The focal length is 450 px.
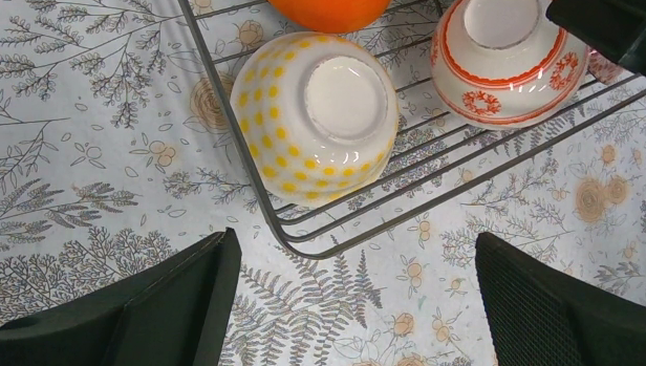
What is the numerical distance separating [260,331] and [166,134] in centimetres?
15.0

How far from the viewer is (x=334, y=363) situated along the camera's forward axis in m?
0.339

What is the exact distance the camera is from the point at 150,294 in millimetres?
93

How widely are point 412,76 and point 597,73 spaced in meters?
0.144

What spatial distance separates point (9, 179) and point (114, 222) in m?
0.062

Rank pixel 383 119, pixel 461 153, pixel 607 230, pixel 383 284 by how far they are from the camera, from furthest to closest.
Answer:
1. pixel 607 230
2. pixel 461 153
3. pixel 383 284
4. pixel 383 119

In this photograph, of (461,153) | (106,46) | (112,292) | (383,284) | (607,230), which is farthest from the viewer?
(607,230)

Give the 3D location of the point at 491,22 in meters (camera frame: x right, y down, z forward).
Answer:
(0.107, -0.102, 0.277)

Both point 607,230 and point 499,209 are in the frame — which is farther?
point 607,230

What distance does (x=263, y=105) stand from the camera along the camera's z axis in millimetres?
269

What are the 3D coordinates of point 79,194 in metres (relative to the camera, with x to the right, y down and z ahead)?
(-0.150, 0.007, 0.291)

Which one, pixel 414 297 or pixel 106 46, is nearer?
pixel 106 46

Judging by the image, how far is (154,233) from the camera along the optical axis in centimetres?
30.3

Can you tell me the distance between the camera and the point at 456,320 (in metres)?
0.375

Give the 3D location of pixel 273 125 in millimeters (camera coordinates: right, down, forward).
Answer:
(-28, -34, 266)

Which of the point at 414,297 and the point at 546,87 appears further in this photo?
the point at 414,297

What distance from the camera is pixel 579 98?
1.423ft

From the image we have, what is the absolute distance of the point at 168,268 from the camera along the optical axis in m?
0.110

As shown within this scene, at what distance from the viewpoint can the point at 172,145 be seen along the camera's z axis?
1.014 feet

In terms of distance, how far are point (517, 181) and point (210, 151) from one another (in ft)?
0.891

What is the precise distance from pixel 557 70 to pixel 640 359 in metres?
0.264

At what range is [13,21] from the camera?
11.17 inches

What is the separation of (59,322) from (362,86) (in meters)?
0.221
